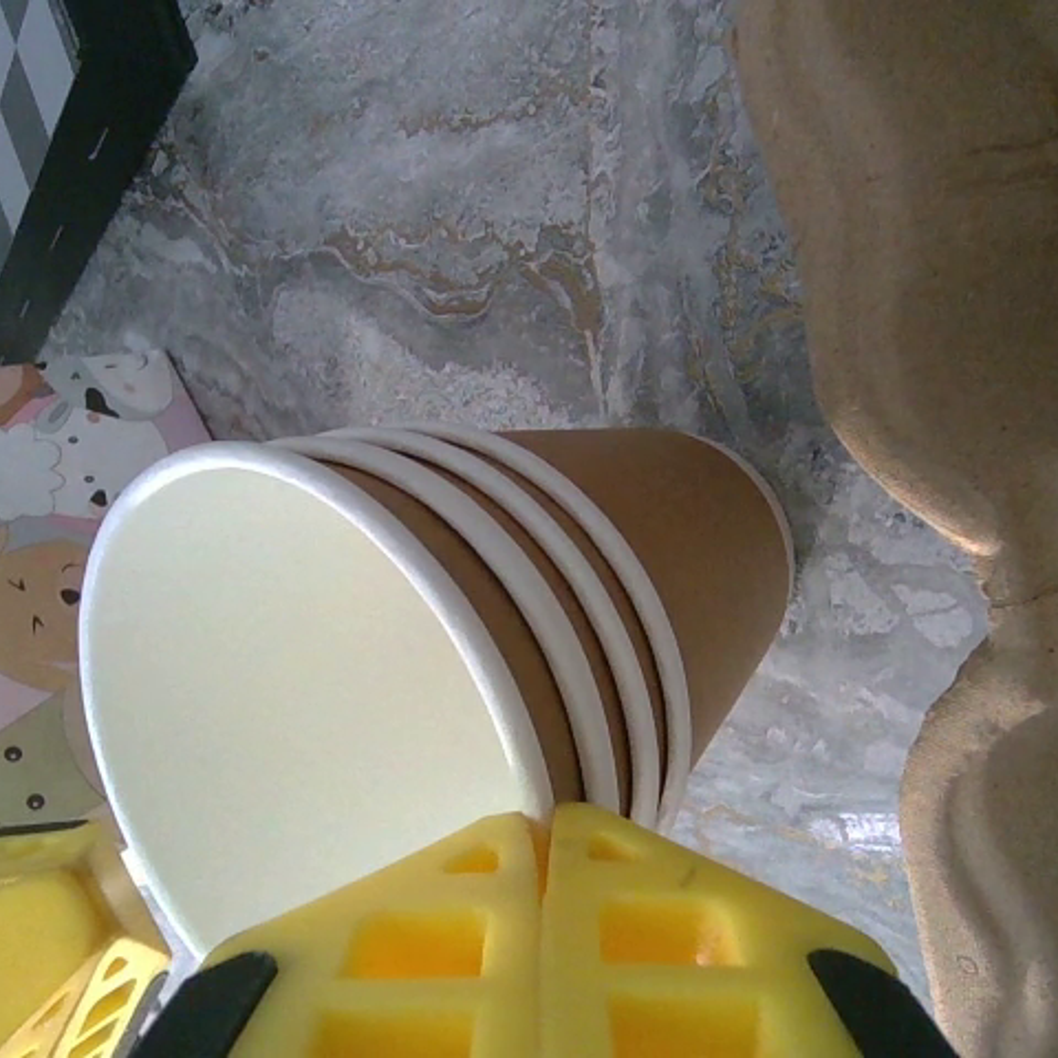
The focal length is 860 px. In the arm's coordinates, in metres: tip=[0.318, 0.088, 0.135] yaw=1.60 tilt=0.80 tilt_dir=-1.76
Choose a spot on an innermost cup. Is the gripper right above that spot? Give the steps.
Innermost cup: pixel (309, 662)
Spot straight below the gripper: (647, 786)
Error right in the picture ~ -0.070 m
Error up in the picture ~ -0.004 m
Picture right, in the arm's axes = (cos(yaw), sin(yaw)) = (cos(1.60), sin(1.60)) = (-0.029, 1.000)
Picture up, in the arm's axes = (-sin(yaw), cos(yaw)) = (-1.000, -0.029)
Move = error right * picture right + error up * picture up = -0.070 * (-0.029, 1.000) + (-0.004) * (-1.000, -0.029) = (0.006, -0.070) m
New position = tip + move = (0.318, 0.088) + (0.006, -0.070) = (0.324, 0.018) m
Distance to move = sqrt(0.006**2 + (-0.070)**2) = 0.070 m
Lined up (within 0.02 m)? 0.070 >= 0.02, so no
